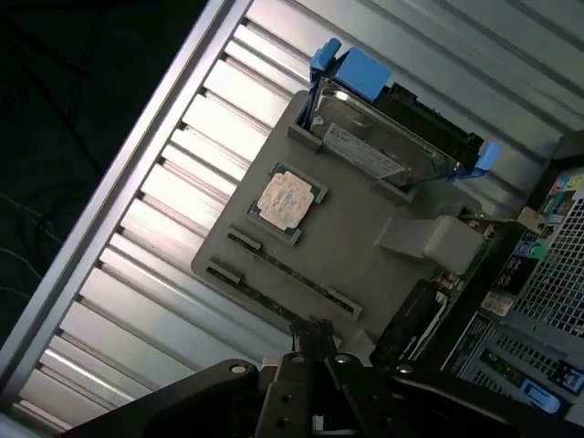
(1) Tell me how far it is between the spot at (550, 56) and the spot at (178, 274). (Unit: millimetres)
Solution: Best guess: 430 millimetres.
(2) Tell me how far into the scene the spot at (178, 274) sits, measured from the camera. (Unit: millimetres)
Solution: About 355 millimetres.
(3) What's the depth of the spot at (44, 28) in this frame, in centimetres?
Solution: Somewhere near 109.9 centimetres.
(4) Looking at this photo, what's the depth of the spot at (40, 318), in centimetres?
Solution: 35.4 centimetres or so.
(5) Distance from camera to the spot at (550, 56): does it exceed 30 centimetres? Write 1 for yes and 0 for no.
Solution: 1
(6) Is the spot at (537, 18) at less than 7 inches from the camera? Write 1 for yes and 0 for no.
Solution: 0
